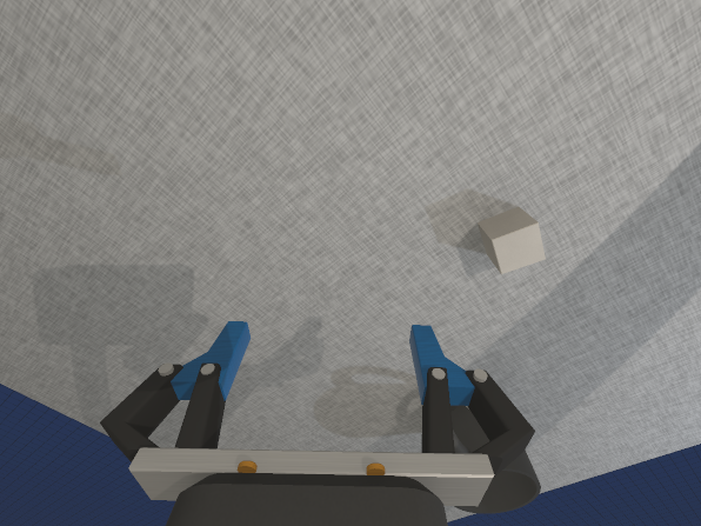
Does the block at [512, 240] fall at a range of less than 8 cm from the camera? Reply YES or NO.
NO
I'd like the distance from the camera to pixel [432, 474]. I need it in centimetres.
The camera is 8.3 cm from pixel [432, 474].
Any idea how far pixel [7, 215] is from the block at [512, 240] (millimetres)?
Straight line: 363 mm.
